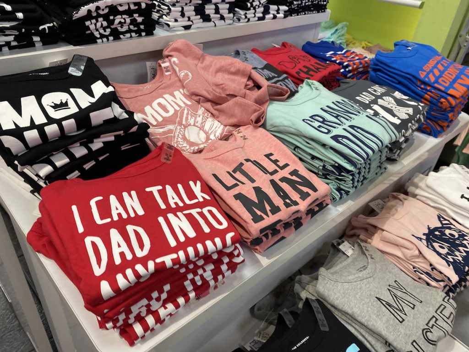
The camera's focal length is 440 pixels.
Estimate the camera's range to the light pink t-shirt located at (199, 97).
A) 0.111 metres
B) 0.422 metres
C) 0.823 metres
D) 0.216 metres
C) 0.823 metres
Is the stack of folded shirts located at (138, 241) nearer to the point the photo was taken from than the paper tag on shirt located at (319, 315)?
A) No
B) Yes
B) Yes
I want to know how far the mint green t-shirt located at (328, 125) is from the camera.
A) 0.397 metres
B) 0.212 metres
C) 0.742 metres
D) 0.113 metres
C) 0.742 metres
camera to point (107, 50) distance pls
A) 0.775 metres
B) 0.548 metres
A) 0.775 metres
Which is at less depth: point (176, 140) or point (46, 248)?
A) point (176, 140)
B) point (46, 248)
B) point (46, 248)
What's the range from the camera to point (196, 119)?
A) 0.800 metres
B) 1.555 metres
A) 0.800 metres
